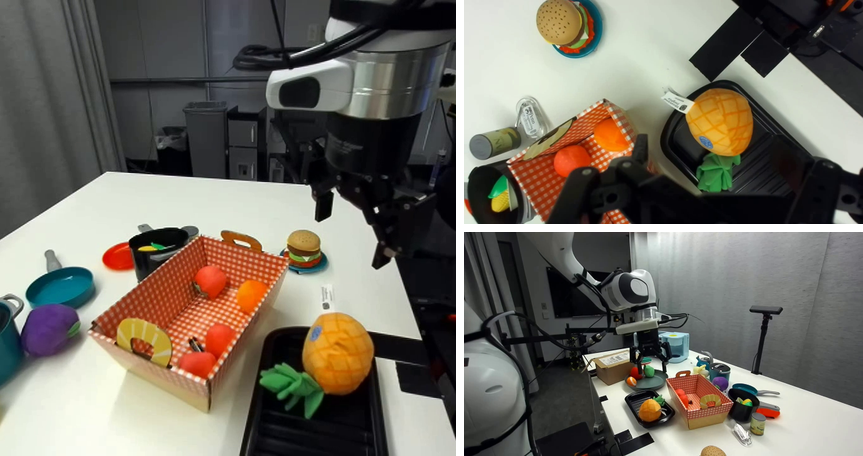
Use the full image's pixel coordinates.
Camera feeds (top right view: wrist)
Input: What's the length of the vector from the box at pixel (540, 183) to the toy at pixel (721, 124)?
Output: 11.1 in
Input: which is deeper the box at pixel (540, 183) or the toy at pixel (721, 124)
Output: The box
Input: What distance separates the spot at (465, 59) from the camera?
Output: 17.0 in
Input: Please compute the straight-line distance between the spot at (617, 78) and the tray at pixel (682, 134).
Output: 5.6 in
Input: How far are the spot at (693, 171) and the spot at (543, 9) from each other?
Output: 12.7 in
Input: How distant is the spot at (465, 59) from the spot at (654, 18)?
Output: 14.5 in
